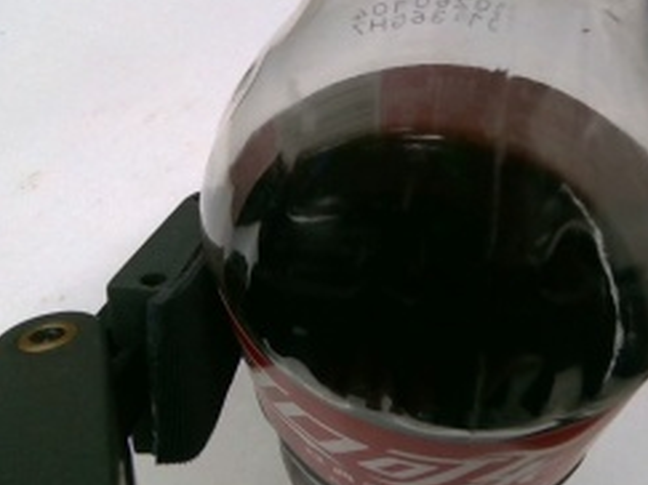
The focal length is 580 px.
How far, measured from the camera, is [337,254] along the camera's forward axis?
0.230ft

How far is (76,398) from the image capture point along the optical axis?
6.6cm

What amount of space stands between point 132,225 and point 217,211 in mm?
168

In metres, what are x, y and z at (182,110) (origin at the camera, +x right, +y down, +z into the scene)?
(-0.067, -0.063, 0.282)

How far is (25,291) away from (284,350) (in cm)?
17.9

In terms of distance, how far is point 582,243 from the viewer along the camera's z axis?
0.066 m

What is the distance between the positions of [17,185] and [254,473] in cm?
16.1

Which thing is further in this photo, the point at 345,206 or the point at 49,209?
the point at 49,209

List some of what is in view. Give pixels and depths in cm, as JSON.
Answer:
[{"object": "dark bottle", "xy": [454, 257], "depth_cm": 6.6}, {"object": "red label", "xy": [414, 462], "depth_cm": 7.6}]

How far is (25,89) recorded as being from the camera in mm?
294

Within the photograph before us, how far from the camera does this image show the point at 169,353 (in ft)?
0.261

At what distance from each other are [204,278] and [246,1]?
0.296m

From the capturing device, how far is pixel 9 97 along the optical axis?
291 mm

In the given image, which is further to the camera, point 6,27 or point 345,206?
point 6,27

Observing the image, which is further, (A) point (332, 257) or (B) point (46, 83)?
(B) point (46, 83)

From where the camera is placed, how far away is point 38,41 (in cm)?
31.8

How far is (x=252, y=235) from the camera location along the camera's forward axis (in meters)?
0.077

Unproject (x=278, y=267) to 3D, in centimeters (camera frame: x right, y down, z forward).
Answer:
(-0.5, 0.3, 7.4)
